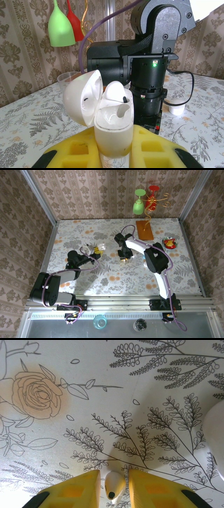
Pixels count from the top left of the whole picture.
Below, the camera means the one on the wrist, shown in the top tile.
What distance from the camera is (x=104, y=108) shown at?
0.249 ft

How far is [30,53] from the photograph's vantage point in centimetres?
49.4

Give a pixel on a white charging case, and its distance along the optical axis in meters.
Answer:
[113,122], 0.067 meters

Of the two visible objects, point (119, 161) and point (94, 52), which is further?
point (119, 161)

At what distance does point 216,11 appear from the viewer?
566 millimetres

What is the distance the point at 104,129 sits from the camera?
0.207 ft

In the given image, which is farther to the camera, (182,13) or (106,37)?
(106,37)

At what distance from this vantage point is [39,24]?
49.8 centimetres

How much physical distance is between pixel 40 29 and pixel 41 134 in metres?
0.385

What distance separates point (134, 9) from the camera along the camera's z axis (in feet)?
0.664

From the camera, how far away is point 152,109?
22.9cm

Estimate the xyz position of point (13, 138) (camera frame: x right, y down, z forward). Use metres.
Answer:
(-0.241, 0.130, 0.327)

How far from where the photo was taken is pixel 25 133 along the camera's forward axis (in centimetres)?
34.0

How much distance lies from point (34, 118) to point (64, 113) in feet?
0.271

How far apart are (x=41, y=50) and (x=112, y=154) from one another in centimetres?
56.2

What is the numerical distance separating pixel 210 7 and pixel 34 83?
571 mm

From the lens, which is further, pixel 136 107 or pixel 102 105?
pixel 136 107

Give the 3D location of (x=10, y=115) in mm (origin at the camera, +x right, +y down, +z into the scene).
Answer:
(-304, 93, 402)
